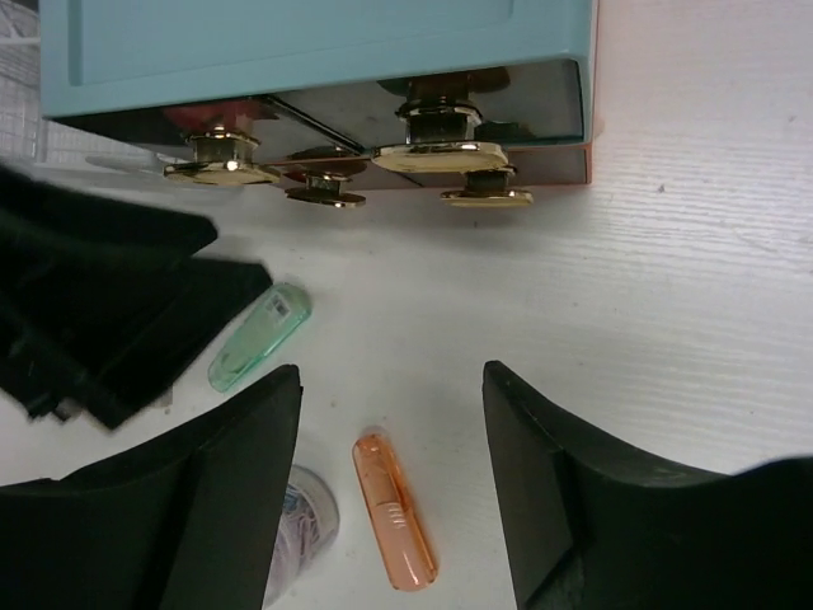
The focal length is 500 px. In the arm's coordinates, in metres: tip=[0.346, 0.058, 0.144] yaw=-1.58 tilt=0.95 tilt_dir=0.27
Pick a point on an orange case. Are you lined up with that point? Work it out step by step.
Orange case: pixel (395, 526)
Spot straight below the gripper: (482, 350)
Gap right in the picture ≈ -0.047 m
Gap up in the picture ≈ -0.094 m
Picture right, in the arm's axes = (cos(yaw), sin(yaw)) = (cos(-1.58), sin(-1.58)) = (-0.009, -1.000)
Picture up, in the arm's axes = (-sin(yaw), cos(yaw)) = (1.000, -0.009)
Move = gap right * picture right + gap up * picture up = -0.047 * (-0.009, -1.000) + (-0.094) * (1.000, -0.009) = (-0.094, 0.048) m
Target = tip + move = (0.346, 0.058) + (-0.094, 0.048) = (0.252, 0.106) m
Distance to move = sqrt((-0.094)^2 + 0.048^2) = 0.106 m
Lined up (within 0.02 m)? 0.106 >= 0.02, so no
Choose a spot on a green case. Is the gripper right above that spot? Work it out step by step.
Green case: pixel (257, 336)
Spot straight below the gripper: (482, 350)
Gap right in the picture ≈ -0.131 m
Gap up in the picture ≈ 0.008 m
Picture right, in the arm's axes = (cos(yaw), sin(yaw)) = (cos(-1.58), sin(-1.58)) = (-0.009, -1.000)
Picture up, in the arm's axes = (-sin(yaw), cos(yaw)) = (1.000, -0.009)
Move = gap right * picture right + gap up * picture up = -0.131 * (-0.009, -1.000) + 0.008 * (1.000, -0.009) = (0.009, 0.131) m
Target = tip + move = (0.346, 0.058) + (0.009, 0.131) = (0.355, 0.189) m
Distance to move = sqrt(0.009^2 + 0.131^2) = 0.131 m
Lined up (within 0.02 m)? 0.131 >= 0.02, so no
